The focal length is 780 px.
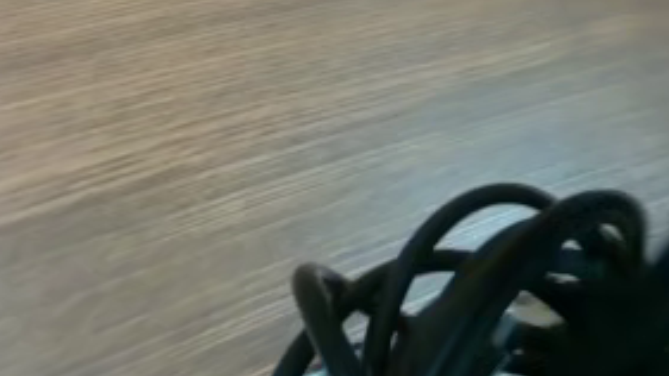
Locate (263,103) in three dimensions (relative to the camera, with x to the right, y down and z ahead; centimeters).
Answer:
(-2.8, -3.3, 31.4)

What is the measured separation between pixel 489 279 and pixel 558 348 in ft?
0.060

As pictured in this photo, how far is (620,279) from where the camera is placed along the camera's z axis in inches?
4.50

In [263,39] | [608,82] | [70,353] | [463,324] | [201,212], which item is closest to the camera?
[463,324]

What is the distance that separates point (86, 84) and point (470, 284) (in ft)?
0.716

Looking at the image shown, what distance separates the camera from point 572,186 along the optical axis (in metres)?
0.360

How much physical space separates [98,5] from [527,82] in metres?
0.195

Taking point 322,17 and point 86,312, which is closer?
point 86,312

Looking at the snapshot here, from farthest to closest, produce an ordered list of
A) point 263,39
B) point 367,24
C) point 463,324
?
point 367,24 > point 263,39 > point 463,324

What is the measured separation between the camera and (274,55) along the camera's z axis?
1.058 ft

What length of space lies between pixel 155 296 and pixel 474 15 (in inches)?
7.97

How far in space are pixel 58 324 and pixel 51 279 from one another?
0.015 m

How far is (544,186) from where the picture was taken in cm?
35.4

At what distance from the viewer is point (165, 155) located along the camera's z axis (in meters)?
0.292

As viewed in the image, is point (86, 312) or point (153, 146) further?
point (153, 146)

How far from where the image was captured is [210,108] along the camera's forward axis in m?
0.304

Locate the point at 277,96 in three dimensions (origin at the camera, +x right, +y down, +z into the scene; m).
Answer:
(-0.022, -0.037, 0.317)

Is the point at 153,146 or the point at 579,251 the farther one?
the point at 153,146

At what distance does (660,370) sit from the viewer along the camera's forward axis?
0.100m

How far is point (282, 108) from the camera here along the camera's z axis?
316 millimetres

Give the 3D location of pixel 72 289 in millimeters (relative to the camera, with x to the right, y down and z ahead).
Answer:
(-87, 34, 264)

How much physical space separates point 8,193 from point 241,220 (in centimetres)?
7.9

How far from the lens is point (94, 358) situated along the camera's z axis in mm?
259
